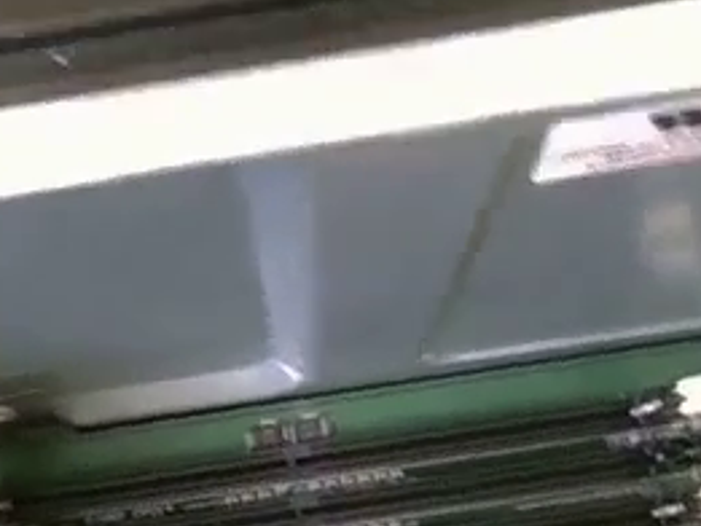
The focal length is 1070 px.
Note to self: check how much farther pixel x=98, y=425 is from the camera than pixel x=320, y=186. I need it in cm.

10.4cm

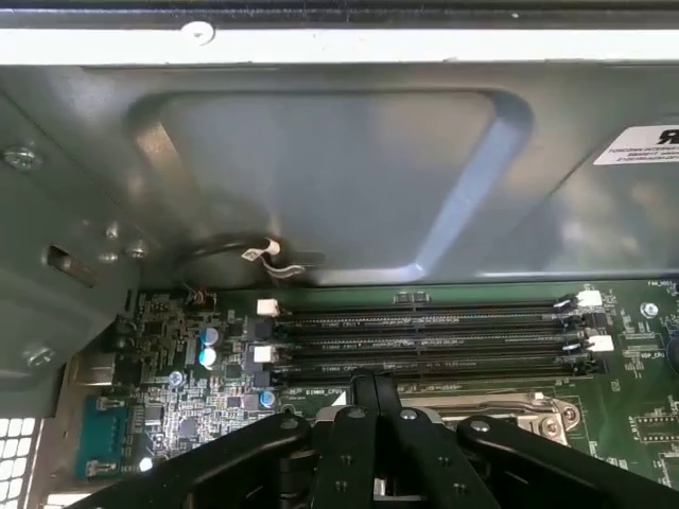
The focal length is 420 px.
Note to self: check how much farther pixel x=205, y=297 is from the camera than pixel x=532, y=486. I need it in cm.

9.5cm

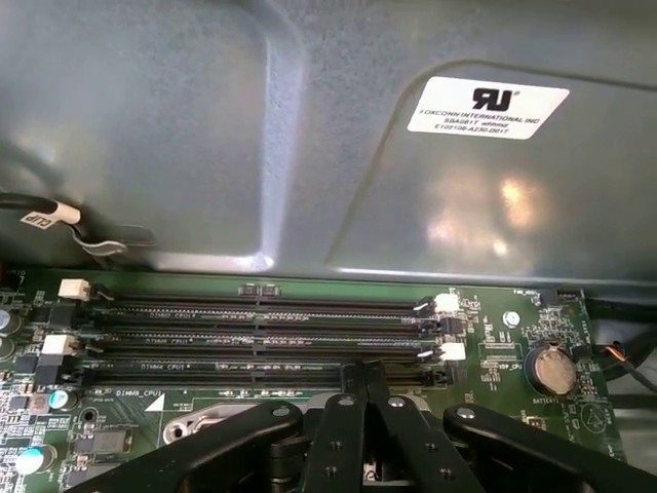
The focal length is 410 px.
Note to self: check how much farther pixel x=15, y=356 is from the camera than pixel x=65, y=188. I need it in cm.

3.2cm

